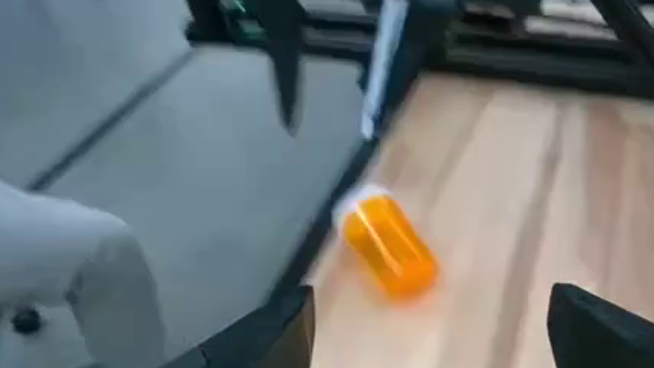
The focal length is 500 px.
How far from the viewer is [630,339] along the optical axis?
0.070 meters

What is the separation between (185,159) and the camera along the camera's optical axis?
1.852m

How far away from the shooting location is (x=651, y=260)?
0.984 ft

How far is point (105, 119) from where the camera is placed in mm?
2127

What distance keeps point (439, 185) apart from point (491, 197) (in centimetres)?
4.1

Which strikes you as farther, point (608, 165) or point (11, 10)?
point (11, 10)

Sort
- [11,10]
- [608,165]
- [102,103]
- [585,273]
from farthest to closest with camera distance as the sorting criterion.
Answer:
[11,10] → [102,103] → [608,165] → [585,273]

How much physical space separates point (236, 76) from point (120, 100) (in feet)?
1.600

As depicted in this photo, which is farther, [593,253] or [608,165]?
[608,165]

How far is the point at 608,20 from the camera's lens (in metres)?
0.391

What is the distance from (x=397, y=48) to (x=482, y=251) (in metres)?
0.151

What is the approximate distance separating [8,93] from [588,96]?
2567 millimetres

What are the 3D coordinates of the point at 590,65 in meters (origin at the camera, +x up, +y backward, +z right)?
(0.108, -0.435, 0.239)

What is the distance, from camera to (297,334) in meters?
0.090

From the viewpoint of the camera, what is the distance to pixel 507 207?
1.159 feet

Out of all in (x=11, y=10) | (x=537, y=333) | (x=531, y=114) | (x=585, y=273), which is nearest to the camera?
(x=537, y=333)

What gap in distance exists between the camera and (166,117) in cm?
206.7

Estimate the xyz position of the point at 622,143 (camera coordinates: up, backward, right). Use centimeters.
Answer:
(3.3, -38.0, 24.0)

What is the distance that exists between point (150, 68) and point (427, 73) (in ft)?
6.923

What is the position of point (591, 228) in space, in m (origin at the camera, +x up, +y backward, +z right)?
(-0.031, -0.327, 0.185)

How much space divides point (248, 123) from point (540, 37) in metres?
1.553

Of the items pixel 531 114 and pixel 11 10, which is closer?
pixel 531 114

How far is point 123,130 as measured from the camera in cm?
205.2
